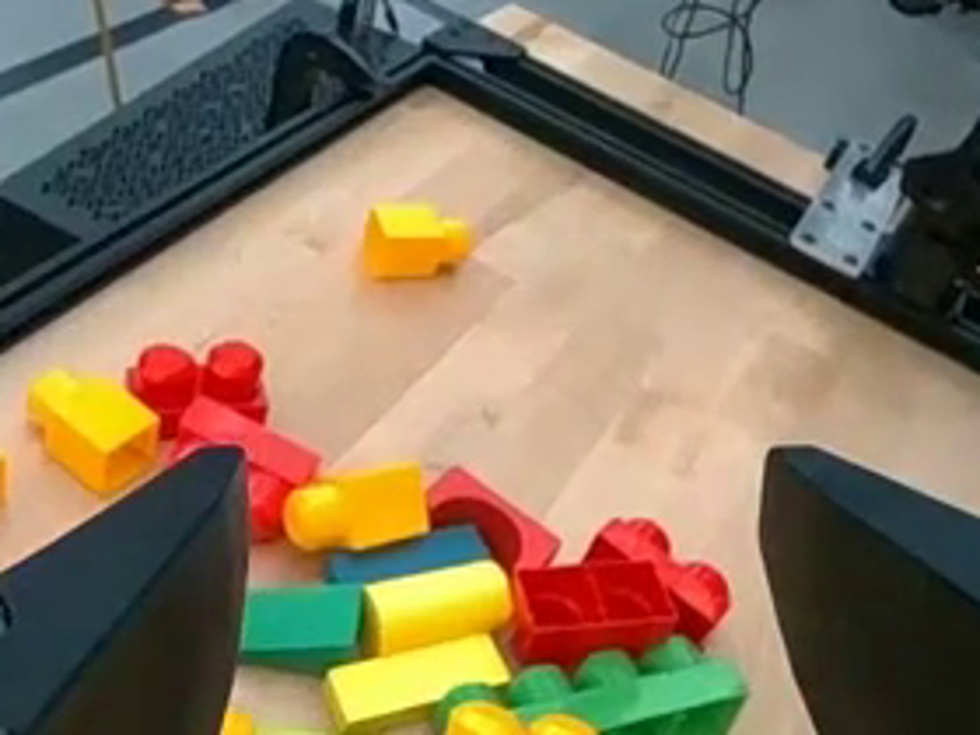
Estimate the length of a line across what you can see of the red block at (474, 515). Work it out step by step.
Actual size ~ 5.8 cm
Edges: (435, 487), (543, 565)
Apparent size = sqrt((543 - 435)**2 + (565 - 487)**2) = 133 px
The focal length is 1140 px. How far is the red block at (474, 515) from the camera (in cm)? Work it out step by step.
Distance from the camera = focal length * actual size / apparent size = 1140 * 5.8 / 133 = 49.7 cm
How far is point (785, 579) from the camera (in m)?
0.101
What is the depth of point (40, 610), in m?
0.073
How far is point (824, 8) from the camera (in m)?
3.271
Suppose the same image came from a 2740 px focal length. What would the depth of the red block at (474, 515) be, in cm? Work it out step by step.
Distance from the camera = focal length * actual size / apparent size = 2740 * 5.8 / 133 = 119.5 cm
